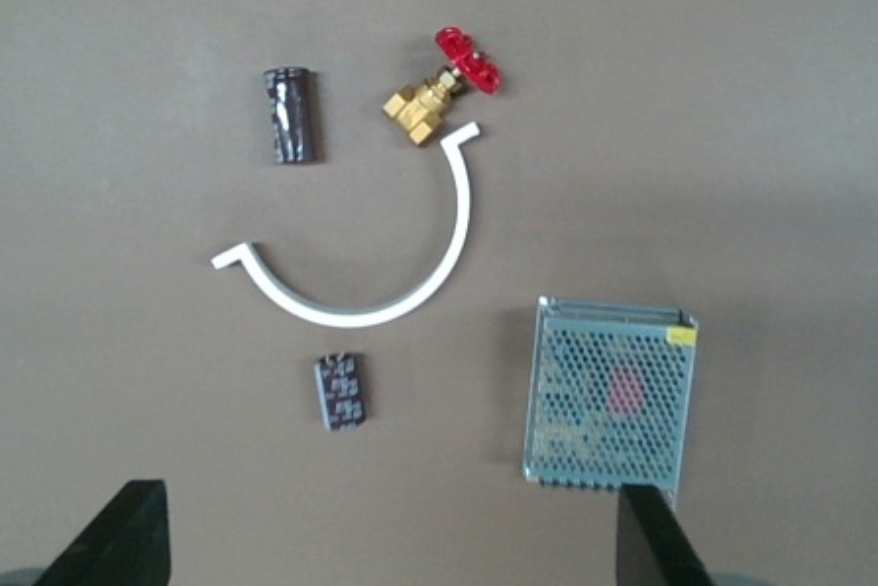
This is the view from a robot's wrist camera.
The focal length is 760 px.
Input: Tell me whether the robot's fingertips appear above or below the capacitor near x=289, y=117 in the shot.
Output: below
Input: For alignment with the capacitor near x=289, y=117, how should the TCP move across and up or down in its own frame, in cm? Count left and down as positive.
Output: (8.9, -11.1)
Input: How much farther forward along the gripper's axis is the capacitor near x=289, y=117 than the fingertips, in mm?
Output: 344
